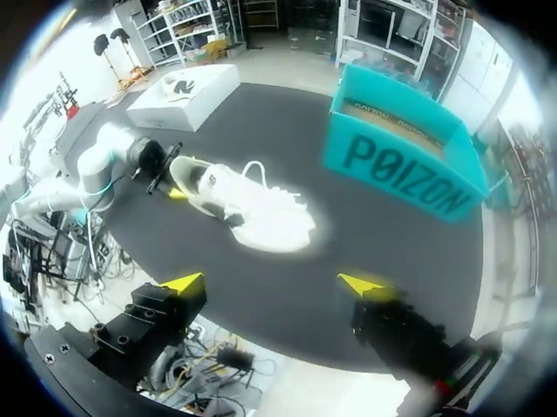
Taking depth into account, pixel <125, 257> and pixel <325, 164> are one hundred sixty-three centimetres apart.
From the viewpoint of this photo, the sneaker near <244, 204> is twenty-nine centimetres away.
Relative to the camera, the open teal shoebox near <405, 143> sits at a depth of twenty-three centimetres.
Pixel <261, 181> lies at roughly forty centimetres from the camera.
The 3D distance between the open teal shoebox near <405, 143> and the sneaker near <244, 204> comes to twenty-nine centimetres.
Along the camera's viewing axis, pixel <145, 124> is fifty-four centimetres out.
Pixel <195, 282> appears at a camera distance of nine centimetres.
